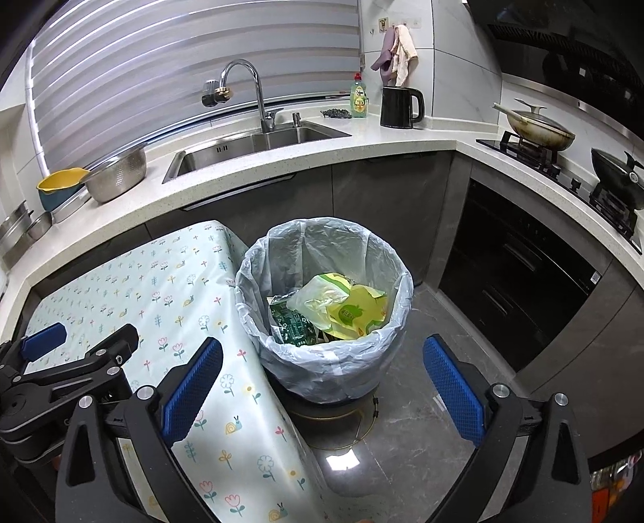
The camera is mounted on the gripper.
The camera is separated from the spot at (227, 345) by 10.4 in.
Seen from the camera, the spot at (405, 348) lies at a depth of 40.5 in.
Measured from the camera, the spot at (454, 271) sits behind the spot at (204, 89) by 16.8 in.
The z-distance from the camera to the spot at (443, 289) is 44.3 in.
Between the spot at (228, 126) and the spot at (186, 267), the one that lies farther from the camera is the spot at (228, 126).
